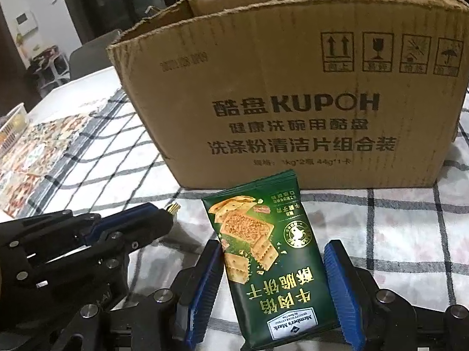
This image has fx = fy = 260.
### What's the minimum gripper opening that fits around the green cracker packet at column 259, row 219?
4 centimeters.

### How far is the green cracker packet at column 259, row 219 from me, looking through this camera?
12 centimeters.

